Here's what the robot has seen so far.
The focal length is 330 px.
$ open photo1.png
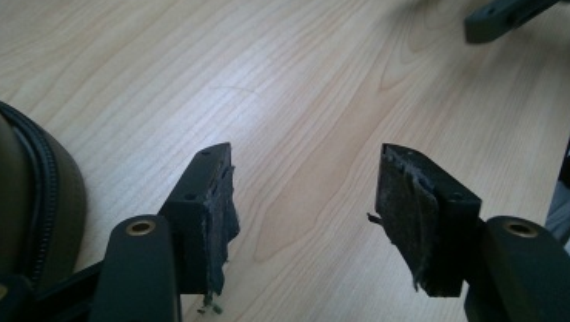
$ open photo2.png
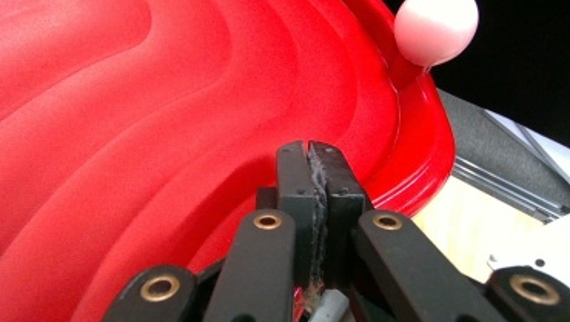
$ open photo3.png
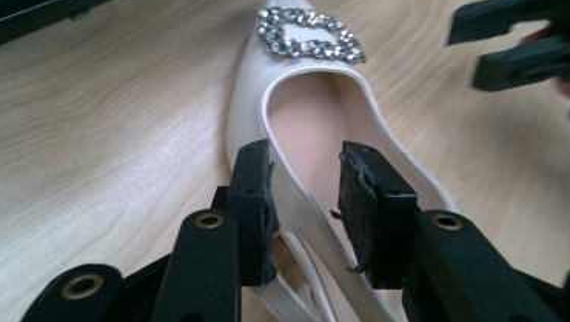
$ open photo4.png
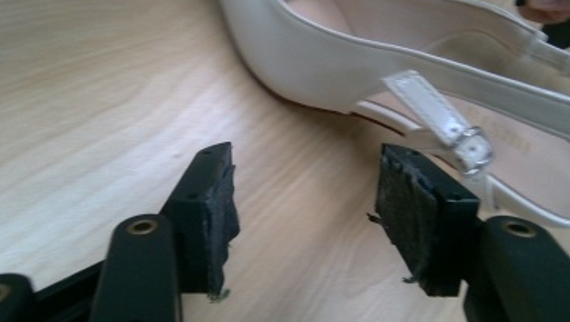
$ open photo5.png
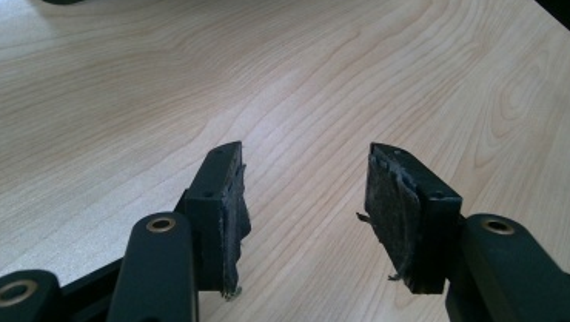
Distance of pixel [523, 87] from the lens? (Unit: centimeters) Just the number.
32.1

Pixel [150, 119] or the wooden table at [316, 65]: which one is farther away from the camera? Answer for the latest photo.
wooden table at [316, 65]

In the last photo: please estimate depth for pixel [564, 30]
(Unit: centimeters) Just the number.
43.9

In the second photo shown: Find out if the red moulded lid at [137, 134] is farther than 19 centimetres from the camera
no

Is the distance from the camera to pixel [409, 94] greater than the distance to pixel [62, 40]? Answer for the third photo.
yes

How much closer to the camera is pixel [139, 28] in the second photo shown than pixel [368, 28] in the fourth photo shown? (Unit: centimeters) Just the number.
6.1

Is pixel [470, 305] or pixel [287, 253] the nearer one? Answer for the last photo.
pixel [470, 305]

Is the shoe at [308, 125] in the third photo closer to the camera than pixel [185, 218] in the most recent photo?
no

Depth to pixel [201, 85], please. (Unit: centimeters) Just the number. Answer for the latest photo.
17.8

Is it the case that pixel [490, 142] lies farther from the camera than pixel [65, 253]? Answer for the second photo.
yes

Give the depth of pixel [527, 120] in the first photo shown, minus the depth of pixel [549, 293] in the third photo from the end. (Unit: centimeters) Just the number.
16.9

